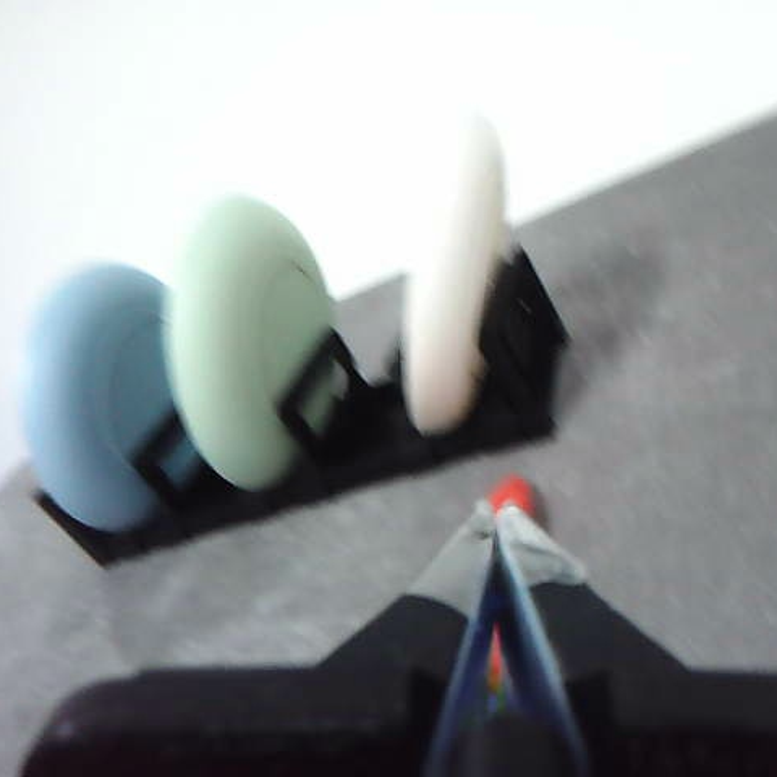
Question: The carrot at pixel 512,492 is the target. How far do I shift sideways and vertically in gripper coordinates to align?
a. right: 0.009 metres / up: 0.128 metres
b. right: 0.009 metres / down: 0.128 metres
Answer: b

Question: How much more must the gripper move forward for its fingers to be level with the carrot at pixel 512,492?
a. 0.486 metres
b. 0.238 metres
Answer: b

